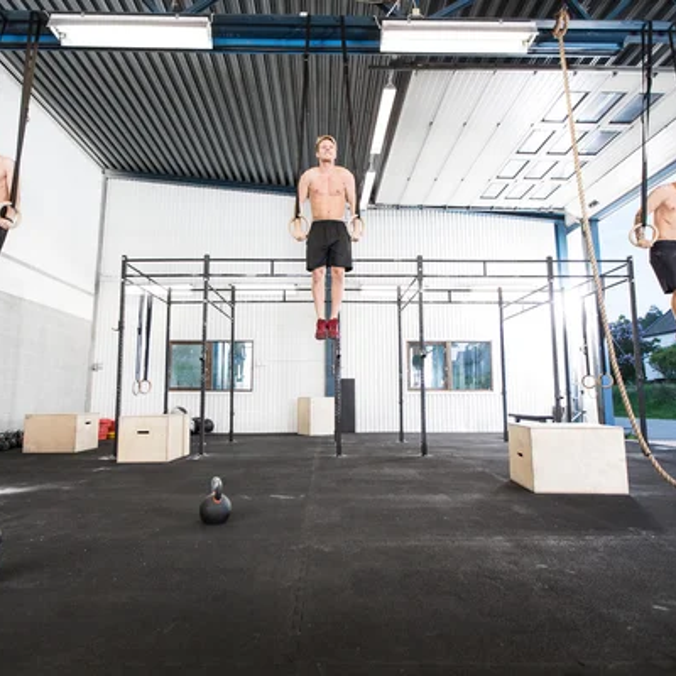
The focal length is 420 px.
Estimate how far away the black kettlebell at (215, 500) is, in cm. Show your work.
Endpoints: (221, 478), (202, 522)
Actual size: about 26.3 cm
Size in pixels = sqrt((221 - 202)^2 + (522 - 478)^2) = 48 px
Distance = focal length * actual size / size in pixels = 420 * 26.3 / 48 = 230.1 cm
